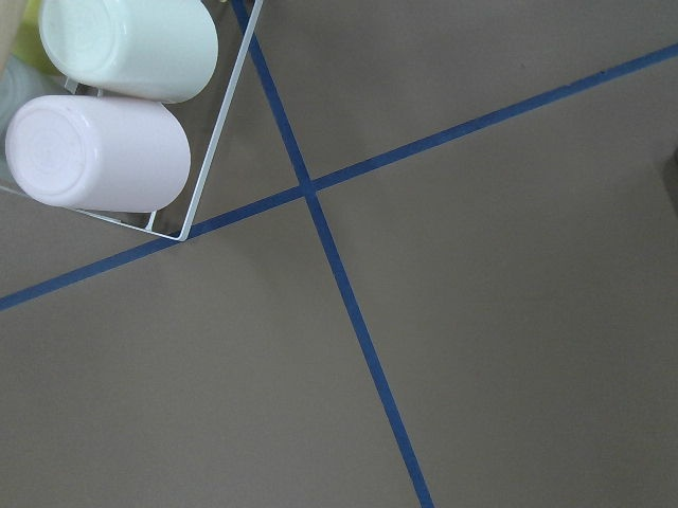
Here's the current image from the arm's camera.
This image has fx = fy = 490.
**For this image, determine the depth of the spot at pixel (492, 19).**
Its depth is about 41.4 cm.

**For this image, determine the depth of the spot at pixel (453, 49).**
Its depth is about 41.3 cm.

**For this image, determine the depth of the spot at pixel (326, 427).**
Its depth is about 39.9 cm.

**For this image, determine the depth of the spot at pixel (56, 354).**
Its depth is about 40.6 cm.

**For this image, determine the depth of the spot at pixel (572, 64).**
Its depth is about 41.1 cm.

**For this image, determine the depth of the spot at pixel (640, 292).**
Its depth is about 40.0 cm.

